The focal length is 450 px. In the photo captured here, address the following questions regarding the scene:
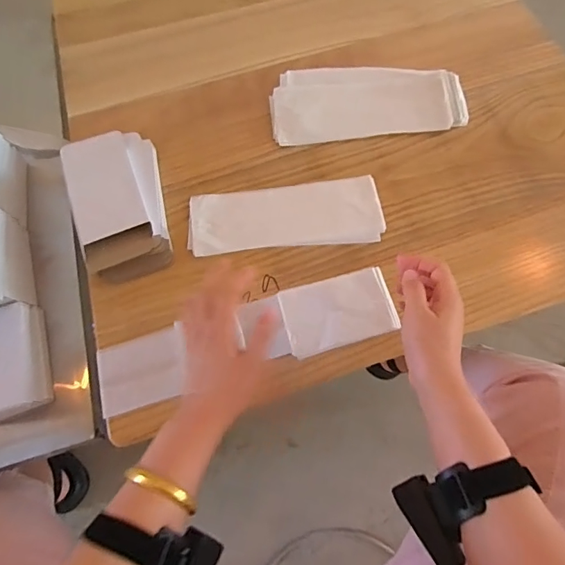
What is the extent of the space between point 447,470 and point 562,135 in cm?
51.1

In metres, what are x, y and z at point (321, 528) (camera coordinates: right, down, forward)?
(0.079, 0.480, 0.961)

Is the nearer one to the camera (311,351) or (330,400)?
(311,351)

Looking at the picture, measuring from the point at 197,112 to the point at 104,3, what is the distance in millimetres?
250

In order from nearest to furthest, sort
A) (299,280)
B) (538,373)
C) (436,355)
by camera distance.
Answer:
1. (436,355)
2. (538,373)
3. (299,280)

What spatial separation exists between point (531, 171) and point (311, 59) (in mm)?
368

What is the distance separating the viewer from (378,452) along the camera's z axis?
0.993 m

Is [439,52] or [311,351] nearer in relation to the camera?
[311,351]

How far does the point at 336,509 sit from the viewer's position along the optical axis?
971 mm

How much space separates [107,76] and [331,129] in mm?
372

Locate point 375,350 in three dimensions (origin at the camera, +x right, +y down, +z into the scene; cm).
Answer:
(10.9, 7.4, 52.9)

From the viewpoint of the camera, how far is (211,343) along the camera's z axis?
17.60 inches

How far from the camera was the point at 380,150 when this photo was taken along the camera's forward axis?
62.6 cm

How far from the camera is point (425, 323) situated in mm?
417

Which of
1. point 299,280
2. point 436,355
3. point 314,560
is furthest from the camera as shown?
point 314,560

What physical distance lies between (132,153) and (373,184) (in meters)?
0.333

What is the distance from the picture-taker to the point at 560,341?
103.0cm

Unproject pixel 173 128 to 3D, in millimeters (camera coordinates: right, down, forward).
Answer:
(-160, -230, 645)

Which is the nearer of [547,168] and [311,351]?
[311,351]

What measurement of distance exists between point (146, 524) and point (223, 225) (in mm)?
351

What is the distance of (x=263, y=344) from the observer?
448 millimetres

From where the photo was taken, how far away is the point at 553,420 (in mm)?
453

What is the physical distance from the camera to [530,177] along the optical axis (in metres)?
0.603
